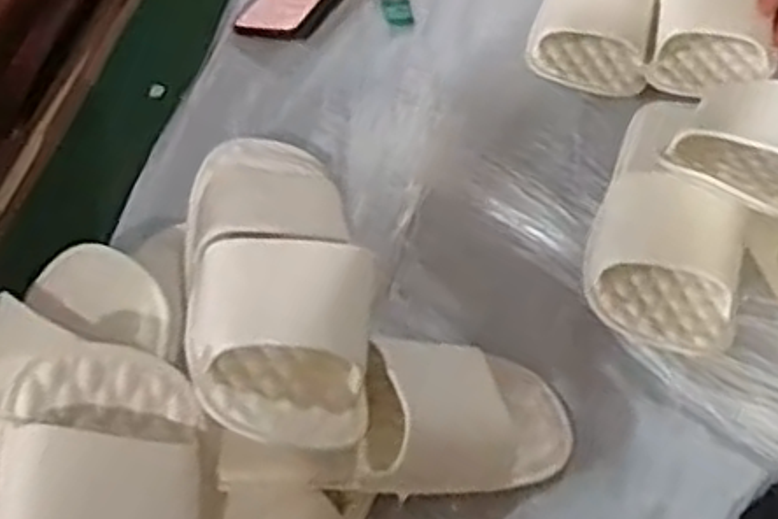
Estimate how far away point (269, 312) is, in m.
0.588
